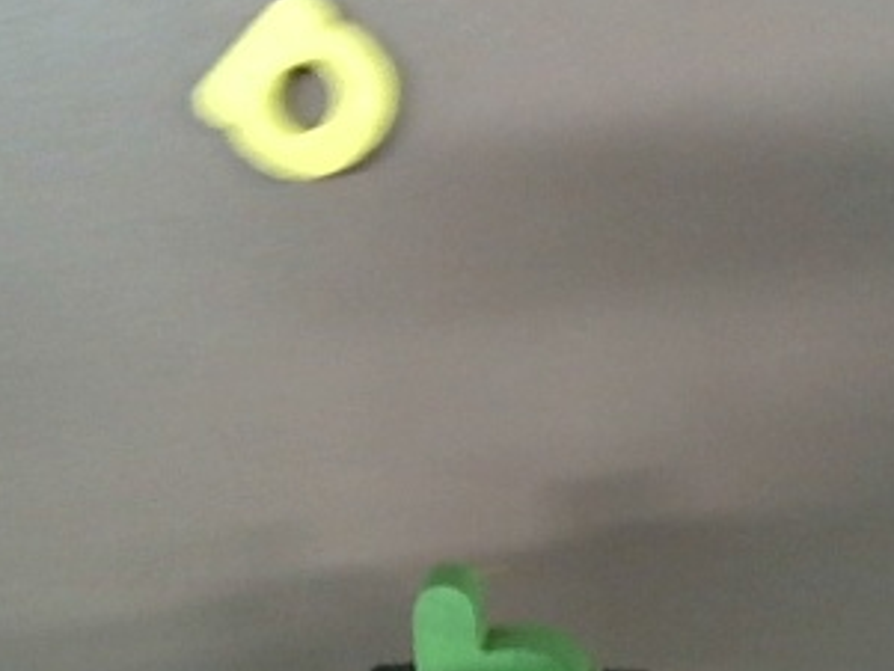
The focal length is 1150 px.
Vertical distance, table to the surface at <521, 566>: 0 centimetres
